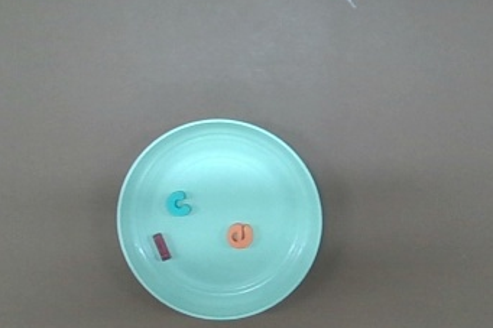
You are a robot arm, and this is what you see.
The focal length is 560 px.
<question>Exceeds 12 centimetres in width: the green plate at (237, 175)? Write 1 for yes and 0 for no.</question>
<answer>1</answer>
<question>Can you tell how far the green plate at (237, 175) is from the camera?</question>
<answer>That's 21.8 inches.</answer>
